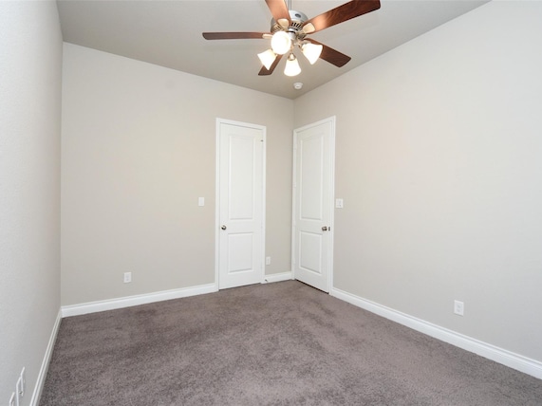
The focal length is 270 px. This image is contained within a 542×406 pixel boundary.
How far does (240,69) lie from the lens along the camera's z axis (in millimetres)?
3388

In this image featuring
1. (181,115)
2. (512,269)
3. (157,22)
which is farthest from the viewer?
(181,115)

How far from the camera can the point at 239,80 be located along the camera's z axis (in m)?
3.68

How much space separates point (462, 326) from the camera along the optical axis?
2360 millimetres

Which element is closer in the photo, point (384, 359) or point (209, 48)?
point (384, 359)

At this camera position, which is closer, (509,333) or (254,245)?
(509,333)

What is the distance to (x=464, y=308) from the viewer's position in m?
2.35

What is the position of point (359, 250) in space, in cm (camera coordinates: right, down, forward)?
(106, 58, 327)

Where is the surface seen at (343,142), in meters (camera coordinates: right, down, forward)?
(0.93, -0.78, 3.51)

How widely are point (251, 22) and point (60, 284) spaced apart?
10.5ft

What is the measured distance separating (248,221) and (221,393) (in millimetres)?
2428

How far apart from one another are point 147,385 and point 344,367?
140 centimetres

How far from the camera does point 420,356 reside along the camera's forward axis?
222cm

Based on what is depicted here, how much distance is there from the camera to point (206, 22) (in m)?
2.49

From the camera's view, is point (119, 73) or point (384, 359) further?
point (119, 73)

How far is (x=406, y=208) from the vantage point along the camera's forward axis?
2.80 metres

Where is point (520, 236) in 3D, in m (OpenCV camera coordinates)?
(1.87, 0.25, 2.07)

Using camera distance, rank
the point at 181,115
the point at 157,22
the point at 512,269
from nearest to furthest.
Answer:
the point at 512,269 → the point at 157,22 → the point at 181,115

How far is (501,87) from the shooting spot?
2161 millimetres

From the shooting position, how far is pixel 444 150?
98.4 inches

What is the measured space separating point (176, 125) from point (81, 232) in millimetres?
1646

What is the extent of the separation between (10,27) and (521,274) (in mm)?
3364

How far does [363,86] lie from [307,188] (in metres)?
1.53
